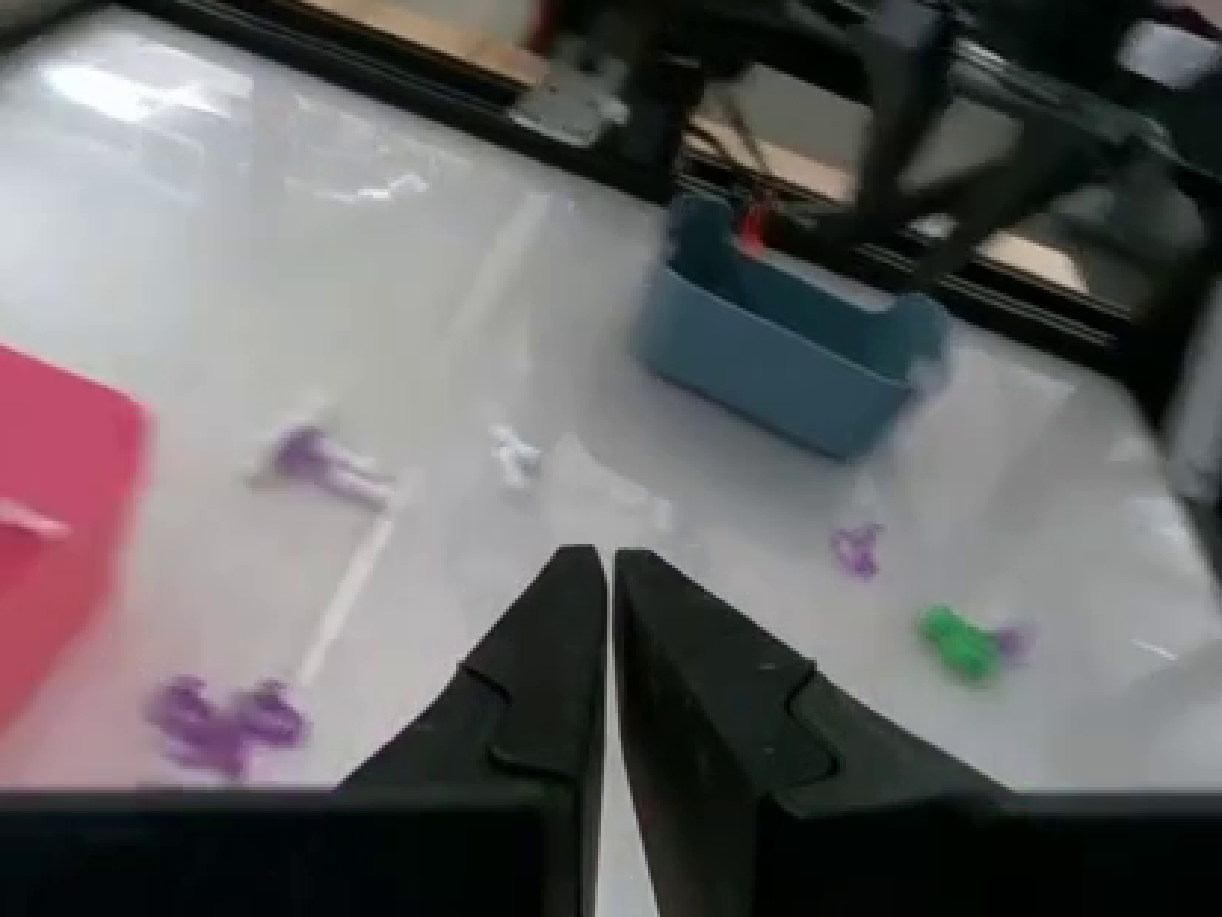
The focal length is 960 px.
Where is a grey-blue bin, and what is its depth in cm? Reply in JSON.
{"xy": [794, 356], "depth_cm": 44.5}
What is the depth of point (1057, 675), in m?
0.408
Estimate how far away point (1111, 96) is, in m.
0.310
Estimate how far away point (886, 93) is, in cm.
34.2
